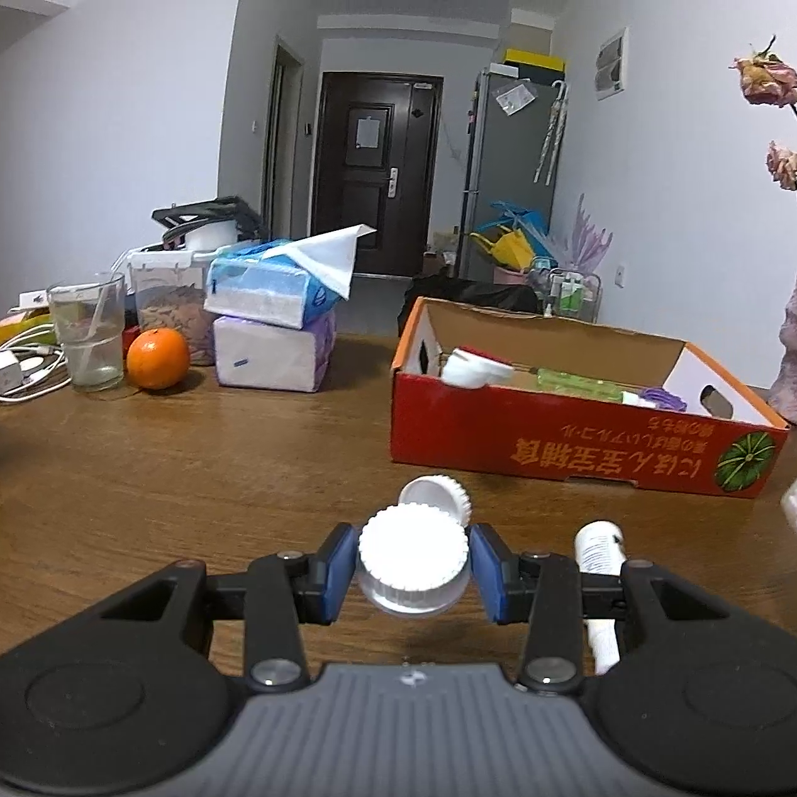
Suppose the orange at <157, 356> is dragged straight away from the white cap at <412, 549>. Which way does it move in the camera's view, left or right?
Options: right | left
left
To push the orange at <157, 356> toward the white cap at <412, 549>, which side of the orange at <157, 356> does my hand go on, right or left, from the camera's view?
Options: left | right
left
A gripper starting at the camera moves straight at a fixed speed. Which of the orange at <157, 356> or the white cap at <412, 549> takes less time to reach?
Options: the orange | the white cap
the white cap
